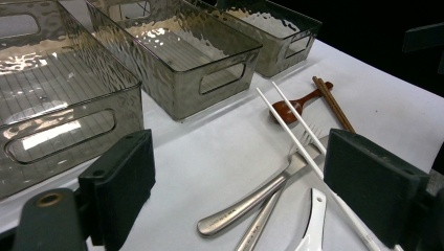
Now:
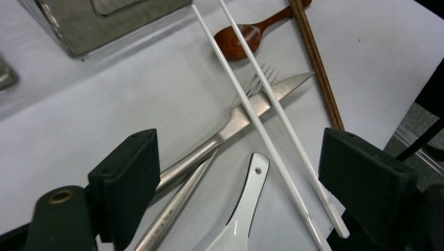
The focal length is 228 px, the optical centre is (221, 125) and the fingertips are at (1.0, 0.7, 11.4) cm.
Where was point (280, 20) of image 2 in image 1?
[313, 97]
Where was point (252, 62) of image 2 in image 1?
[301, 122]
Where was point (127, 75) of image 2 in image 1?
[212, 132]
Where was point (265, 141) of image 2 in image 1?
[320, 179]
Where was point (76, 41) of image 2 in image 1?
[183, 109]
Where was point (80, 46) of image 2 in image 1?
[183, 113]
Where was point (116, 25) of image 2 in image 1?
[206, 100]
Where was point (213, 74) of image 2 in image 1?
[271, 133]
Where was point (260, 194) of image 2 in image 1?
[324, 216]
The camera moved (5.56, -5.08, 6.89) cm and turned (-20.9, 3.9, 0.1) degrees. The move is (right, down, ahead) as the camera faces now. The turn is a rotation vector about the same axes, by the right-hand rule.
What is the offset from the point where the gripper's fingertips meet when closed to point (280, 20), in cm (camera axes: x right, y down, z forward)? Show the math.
In image 1: (313, 97)
Lens distortion: small
With the camera's turn undone = (313, 97) rotated by (20.9, -3.9, -0.1) degrees = (305, 6)
Disparity in x = 305 - 280 = 25 px
Pixels from centre = 305 - 221 = 84 px
Depth = (focal length × move right - pixels from centre × move ahead) / disparity = (228 × 5.56 - 84 × 6.89) / 25 = (1267.68 - 578.76) / 25 = 688.92 / 25 = 27.6 cm
Right of the camera ≈ 7.1 cm
Down from the camera ≈ -12.9 cm
Offset = (right, down, depth) - fingertips = (7.1, -12.9, 27.6) - (1.0, 0.7, 11.4) = (6.1, -13.6, 16.2) cm
Between the fingers? no
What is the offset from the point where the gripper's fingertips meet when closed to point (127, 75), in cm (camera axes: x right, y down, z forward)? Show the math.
In image 1: (212, 132)
Lens distortion: small
With the camera's turn undone = (212, 132) rotated by (20.9, -3.9, -0.1) degrees = (195, 46)
Disparity in x = 195 - 127 = 68 px
Pixels from centre = 195 - 221 = -26 px
Depth = (focal length × move right - pixels from centre × move ahead) / disparity = (228 × 5.56 - (-26) × 6.89) / 68 = (1267.68 - (-179.14)) / 68 = 1446.82 / 68 = 21.3 cm
Right of the camera = (x - centre x) × depth / focal length = (127 - 221) × 21.3 / 228 = -8.8 cm
Down from the camera = (y - centre y) × depth / focal length = (75 - 125) × 21.3 / 228 = -4.7 cm
Offset = (right, down, depth) - fingertips = (-8.8, -4.7, 21.3) - (1.0, 0.7, 11.4) = (-9.8, -5.4, 9.9) cm
Between the fingers? no
